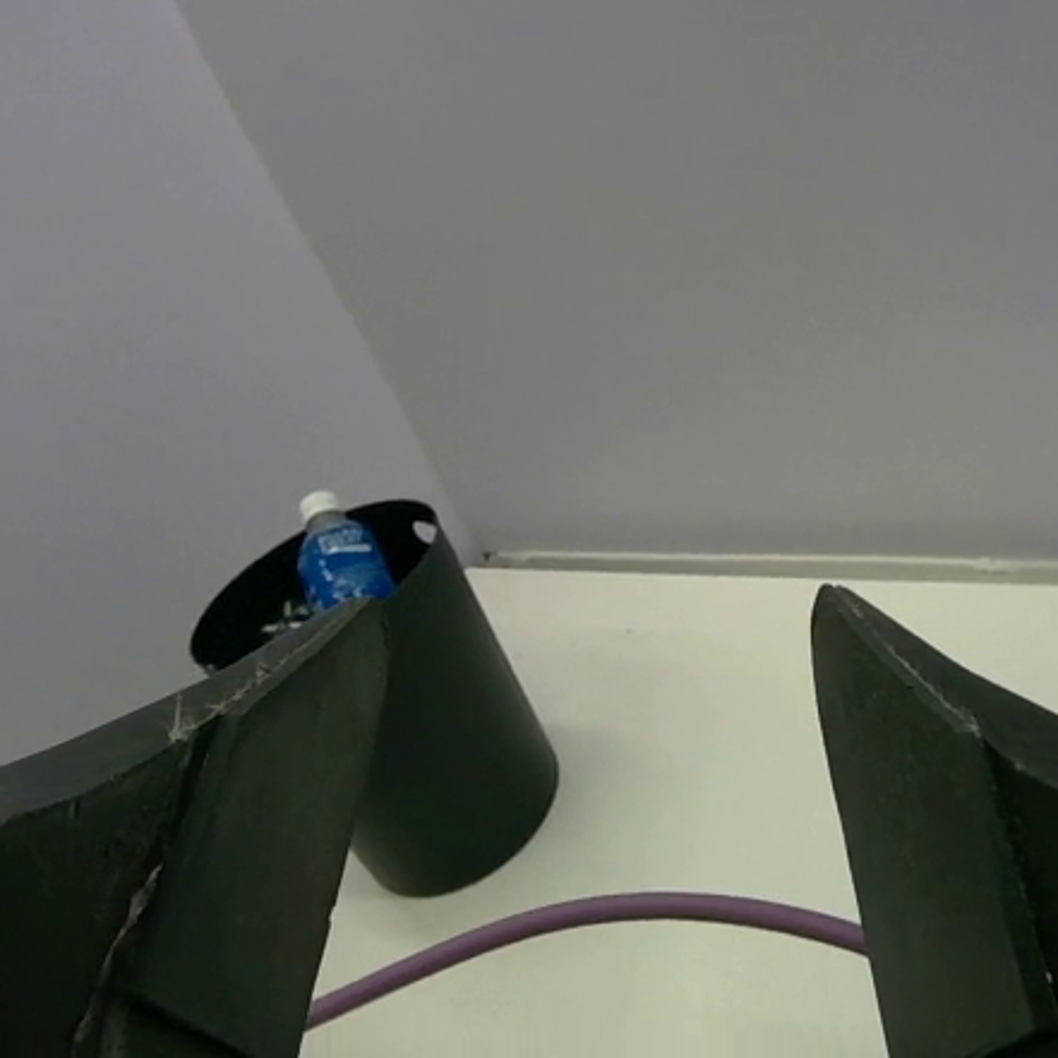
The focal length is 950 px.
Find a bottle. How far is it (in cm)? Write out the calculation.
Location: (341, 564)
Edge pixels: (297, 561), (370, 537)
Span in the image = sqrt((370 - 297)^2 + (561 - 537)^2) = 77 px
True span ≈ 5.5 cm
Depth = focal length * true span / span in the image = 950 * 5.5 / 77 = 67.9 cm
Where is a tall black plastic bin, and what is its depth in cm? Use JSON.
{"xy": [464, 764], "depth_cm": 66.9}
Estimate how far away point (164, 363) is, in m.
0.864
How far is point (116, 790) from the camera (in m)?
0.075
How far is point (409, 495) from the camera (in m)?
1.095
